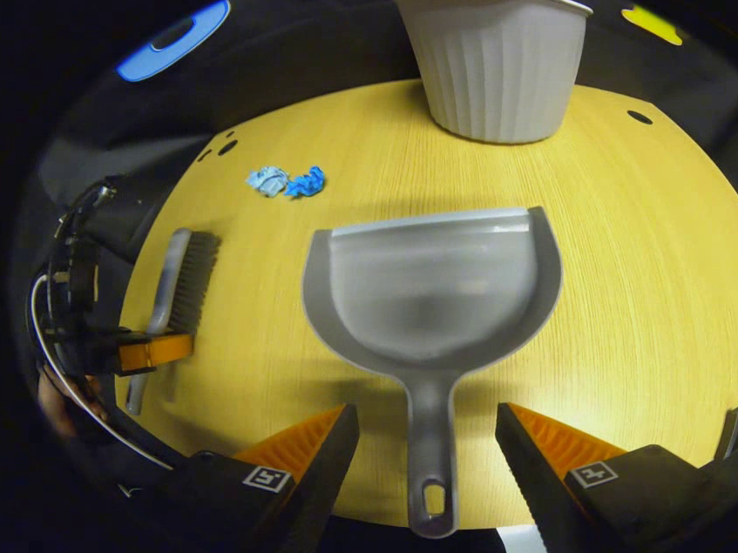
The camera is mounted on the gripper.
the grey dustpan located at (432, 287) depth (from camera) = 8 inches
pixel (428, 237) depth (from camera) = 9 inches
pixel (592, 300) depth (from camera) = 6 inches
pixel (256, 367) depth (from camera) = 9 inches
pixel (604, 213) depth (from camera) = 7 inches
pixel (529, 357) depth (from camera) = 6 inches
